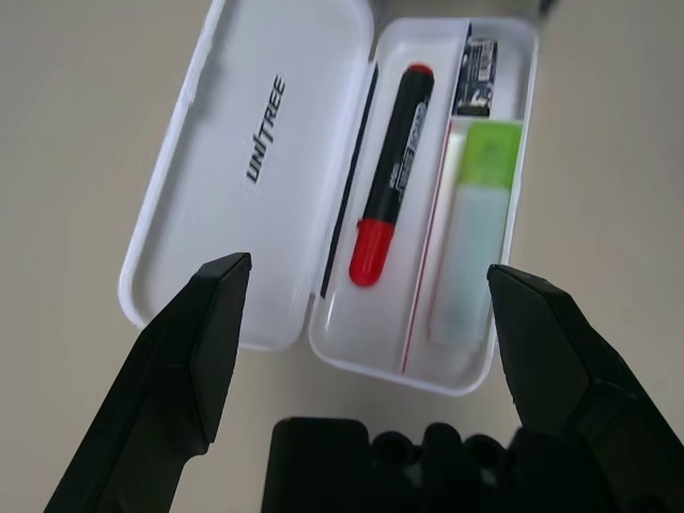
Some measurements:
Q: How far does the surface at <446, 133> sit from the surface at <460, 399>?
A: 135 mm
Q: Find the depth of the surface at <586, 100>.
A: 215 mm
Q: What's the depth to the surface at <114, 302>?
A: 253 mm
